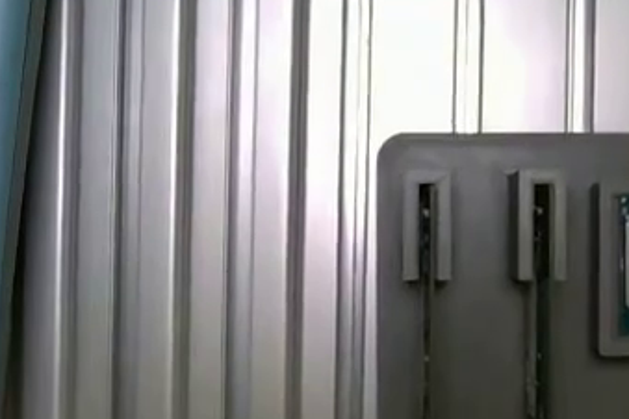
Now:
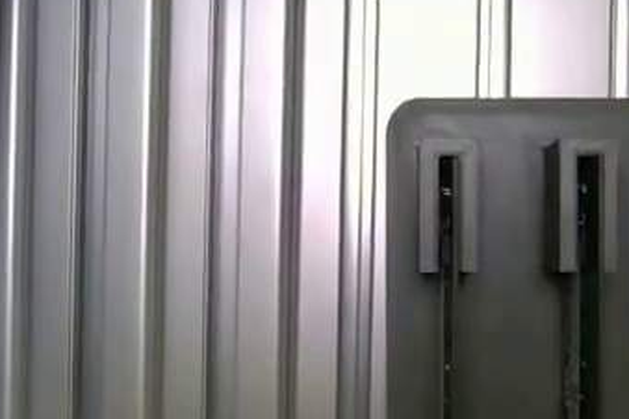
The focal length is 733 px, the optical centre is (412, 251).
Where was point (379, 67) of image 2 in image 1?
[371, 103]
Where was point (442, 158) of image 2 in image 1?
[421, 185]
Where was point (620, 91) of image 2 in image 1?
[575, 123]
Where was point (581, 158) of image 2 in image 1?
[537, 185]
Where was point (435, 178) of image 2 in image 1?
[415, 202]
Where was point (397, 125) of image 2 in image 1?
[386, 155]
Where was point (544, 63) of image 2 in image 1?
[511, 98]
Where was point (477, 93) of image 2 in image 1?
[454, 125]
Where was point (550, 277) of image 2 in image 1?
[513, 283]
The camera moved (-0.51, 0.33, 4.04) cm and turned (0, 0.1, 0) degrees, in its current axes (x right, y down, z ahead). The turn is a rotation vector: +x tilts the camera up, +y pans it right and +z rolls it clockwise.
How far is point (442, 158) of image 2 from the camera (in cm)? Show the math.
In image 1: (421, 185)
Lens distortion: small
Without the rotation = (421, 185) rotated by (0, -0.1, 0) degrees = (420, 185)
Shift in y = 185 - 158 = 27 px
Pixels from centre = 185 - 251 = -66 px
Depth = (focal length * move down - pixels from centre * move ahead) / shift = (733 * 0.33 - (-66) * 4.04) / 27 = (241.89 - (-266.64)) / 27 = 508.53 / 27 = 18.8 cm
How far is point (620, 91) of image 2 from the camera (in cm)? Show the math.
In image 1: (575, 123)
Lens distortion: small
Without the rotation = (575, 123) rotated by (0, -0.1, 0) degrees = (574, 123)
Shift in x = 574 - 620 = -46 px
Pixels from centre = 574 - 412 = 162 px
Depth = (focal length * move right - pixels from centre * move ahead) / shift = (733 * (-0.51) - 162 * 4.04) / (-46) = (-373.83 - 654.48) / (-46) = -1028.31 / (-46) = 22.4 cm
